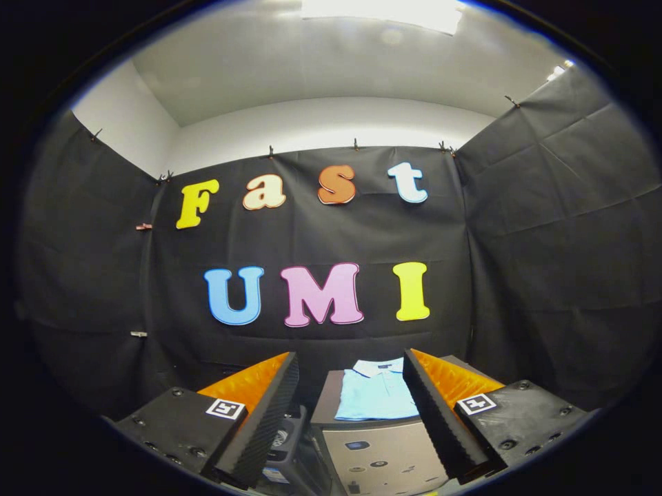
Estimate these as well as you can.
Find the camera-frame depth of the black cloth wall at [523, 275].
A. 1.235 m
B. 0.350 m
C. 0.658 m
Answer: C
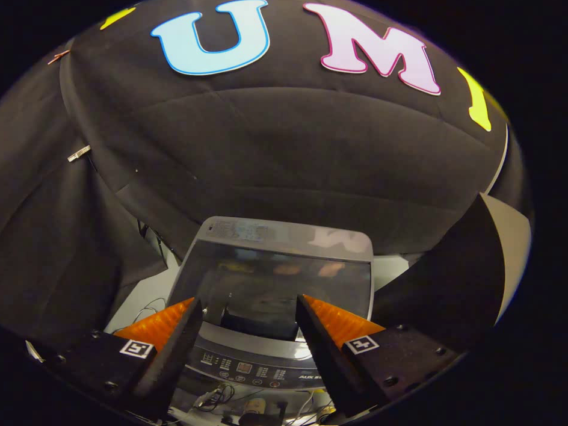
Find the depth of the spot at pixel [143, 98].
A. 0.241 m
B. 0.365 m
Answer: B
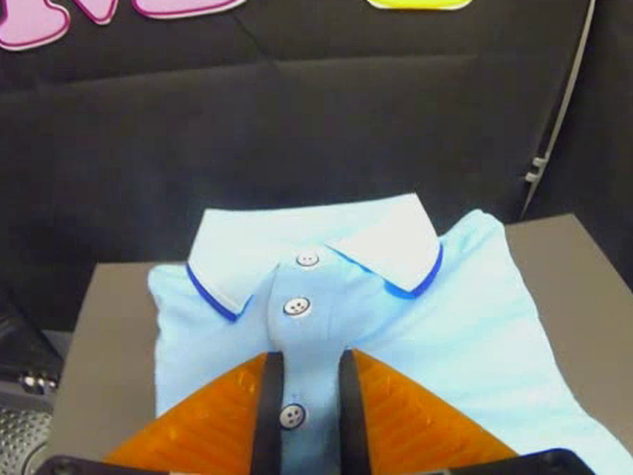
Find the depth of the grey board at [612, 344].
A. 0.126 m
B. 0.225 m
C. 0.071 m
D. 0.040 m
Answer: B
